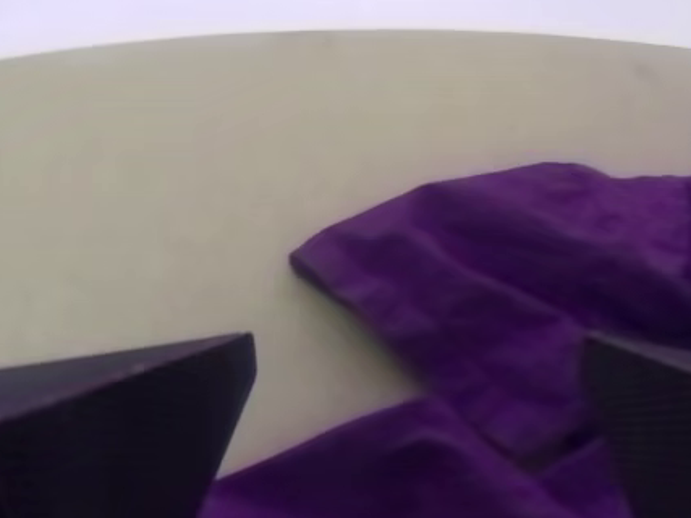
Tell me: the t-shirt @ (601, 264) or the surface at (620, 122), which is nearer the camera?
the t-shirt @ (601, 264)
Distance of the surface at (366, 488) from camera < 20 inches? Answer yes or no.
yes
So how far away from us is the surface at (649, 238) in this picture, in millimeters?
270 millimeters
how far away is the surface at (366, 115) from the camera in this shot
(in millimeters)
339 millimeters
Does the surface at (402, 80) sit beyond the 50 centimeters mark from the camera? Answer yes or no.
no
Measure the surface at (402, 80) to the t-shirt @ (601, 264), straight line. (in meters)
0.185 meters
